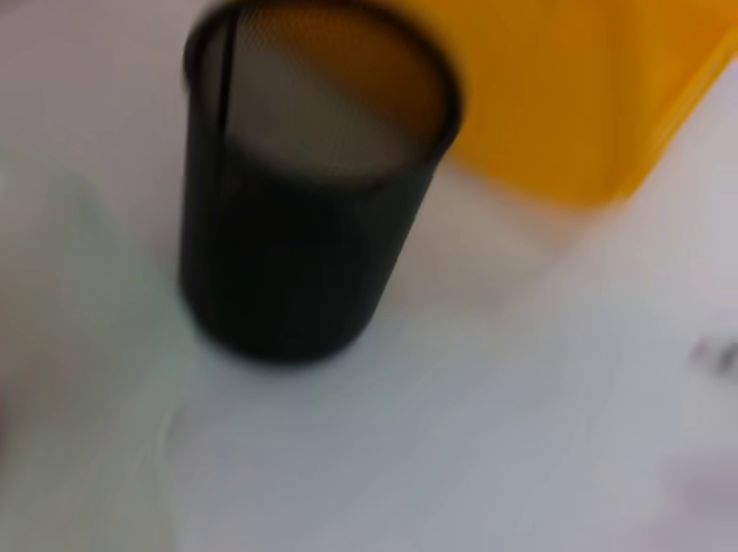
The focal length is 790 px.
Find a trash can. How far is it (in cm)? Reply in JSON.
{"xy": [327, 107], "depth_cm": 28.3}
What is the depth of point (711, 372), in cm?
31.1
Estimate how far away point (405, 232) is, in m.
0.27
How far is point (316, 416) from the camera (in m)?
0.28
